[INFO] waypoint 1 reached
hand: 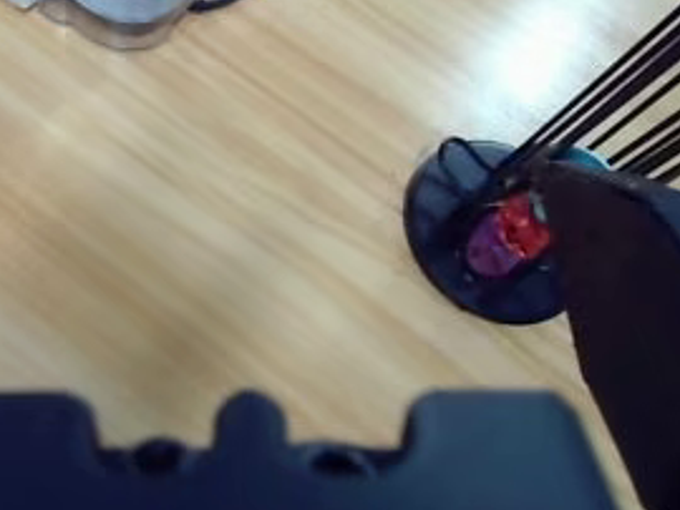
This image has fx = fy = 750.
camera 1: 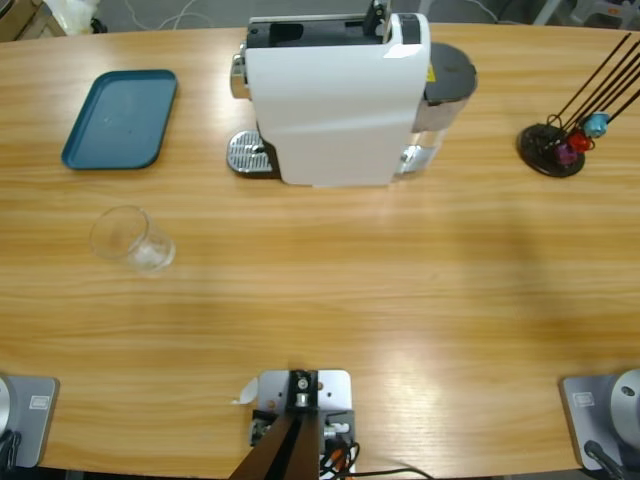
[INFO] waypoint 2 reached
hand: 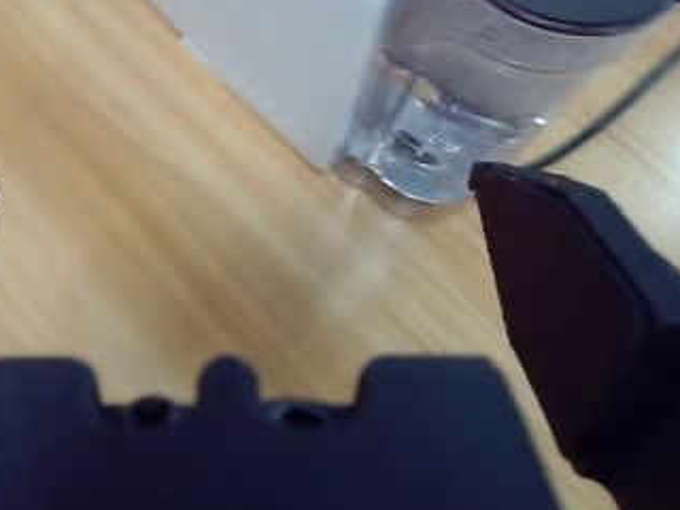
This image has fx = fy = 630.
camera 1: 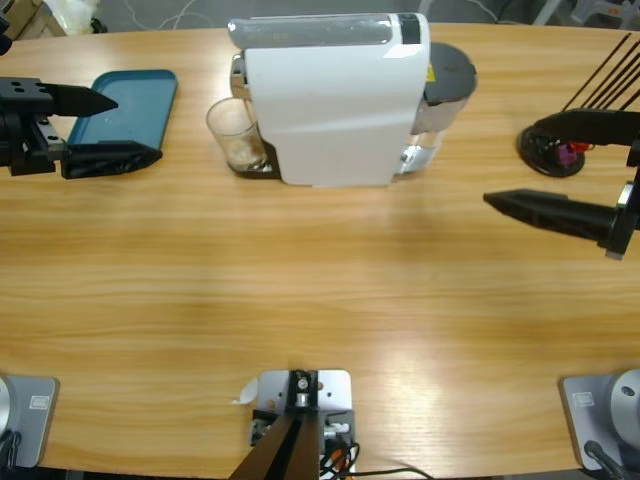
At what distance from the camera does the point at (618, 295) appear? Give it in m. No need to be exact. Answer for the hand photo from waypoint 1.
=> Around 0.11 m
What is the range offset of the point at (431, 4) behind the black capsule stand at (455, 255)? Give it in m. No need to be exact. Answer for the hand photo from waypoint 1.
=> Around 0.07 m
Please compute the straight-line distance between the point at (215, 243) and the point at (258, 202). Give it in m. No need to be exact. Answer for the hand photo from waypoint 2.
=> Around 0.03 m
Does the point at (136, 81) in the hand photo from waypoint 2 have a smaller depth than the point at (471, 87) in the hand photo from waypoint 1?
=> Yes
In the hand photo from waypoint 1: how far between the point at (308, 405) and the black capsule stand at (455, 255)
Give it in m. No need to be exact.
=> Around 0.12 m
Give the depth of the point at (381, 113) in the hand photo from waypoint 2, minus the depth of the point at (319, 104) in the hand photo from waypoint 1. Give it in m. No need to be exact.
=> -0.14 m
